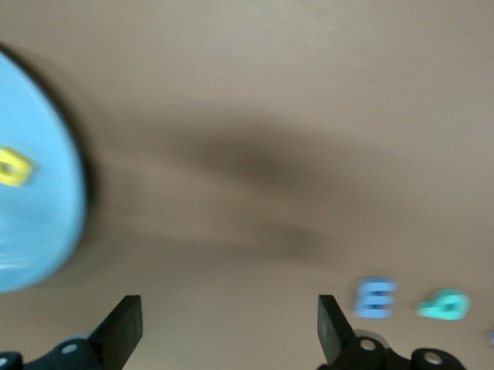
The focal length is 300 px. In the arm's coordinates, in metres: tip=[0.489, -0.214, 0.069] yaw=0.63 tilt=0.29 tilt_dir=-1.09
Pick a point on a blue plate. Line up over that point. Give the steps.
Blue plate: pixel (42, 176)
Where the gripper would land: (240, 230)
Gap right in the image ≈ -0.143 m
Gap up in the image ≈ 0.050 m
Image right, in the arm's axes = (cos(yaw), sin(yaw)) = (cos(0.63), sin(0.63)) = (0.808, 0.589)
Image up, in the arm's axes = (-sin(yaw), cos(yaw)) = (-0.589, 0.808)
Move = gap right · image right + gap up · image up = -0.143 · (0.808, 0.589) + 0.050 · (-0.589, 0.808) = (-0.145, -0.044) m
Goal = tip + move = (0.489, -0.214) + (-0.145, -0.044) = (0.344, -0.258) m
Distance to move = √((-0.145)² + (-0.044)²) = 0.152 m
Lined up before the move (within 0.02 m)? 0.152 ≥ 0.02, so no
